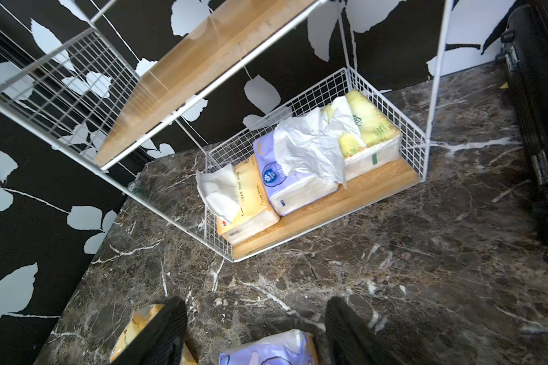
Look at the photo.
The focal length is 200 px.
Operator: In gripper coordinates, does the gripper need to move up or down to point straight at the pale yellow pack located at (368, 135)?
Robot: Up.
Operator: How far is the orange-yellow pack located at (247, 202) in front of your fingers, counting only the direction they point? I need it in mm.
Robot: 213 mm.
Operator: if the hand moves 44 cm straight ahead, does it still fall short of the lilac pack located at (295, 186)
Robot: No.
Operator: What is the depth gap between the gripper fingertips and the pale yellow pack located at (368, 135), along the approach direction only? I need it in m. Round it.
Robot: 0.22 m.
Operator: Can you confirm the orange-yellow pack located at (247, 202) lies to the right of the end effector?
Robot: No.
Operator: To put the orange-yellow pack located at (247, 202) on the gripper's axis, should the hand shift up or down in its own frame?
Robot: Down.
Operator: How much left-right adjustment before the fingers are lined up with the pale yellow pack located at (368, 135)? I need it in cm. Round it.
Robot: Right: 16 cm.
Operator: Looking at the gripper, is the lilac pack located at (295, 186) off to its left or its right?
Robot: Right.
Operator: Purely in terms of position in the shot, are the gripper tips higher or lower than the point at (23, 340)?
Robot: Higher.
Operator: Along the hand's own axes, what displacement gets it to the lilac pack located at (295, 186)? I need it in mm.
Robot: Right: 58 mm; down: 41 mm; forward: 198 mm.
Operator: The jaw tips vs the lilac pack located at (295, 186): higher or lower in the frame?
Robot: Lower.
